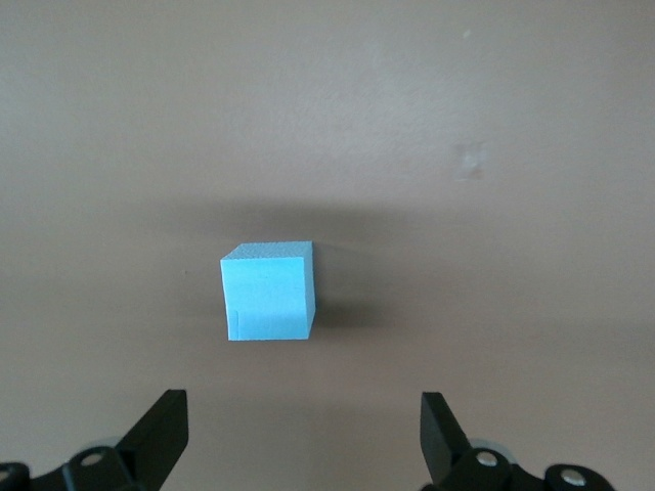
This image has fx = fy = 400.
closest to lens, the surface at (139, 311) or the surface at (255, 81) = The surface at (255, 81)
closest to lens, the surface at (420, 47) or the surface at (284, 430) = The surface at (420, 47)
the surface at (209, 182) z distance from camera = 33 cm
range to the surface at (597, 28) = 29 cm
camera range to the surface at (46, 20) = 30 cm
